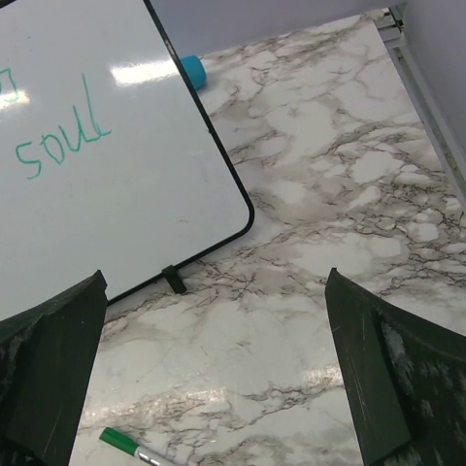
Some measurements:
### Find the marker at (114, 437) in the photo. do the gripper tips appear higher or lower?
Higher

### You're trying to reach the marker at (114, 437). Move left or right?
Left

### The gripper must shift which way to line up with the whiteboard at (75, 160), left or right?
Left

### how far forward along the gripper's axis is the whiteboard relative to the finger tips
21.7 cm

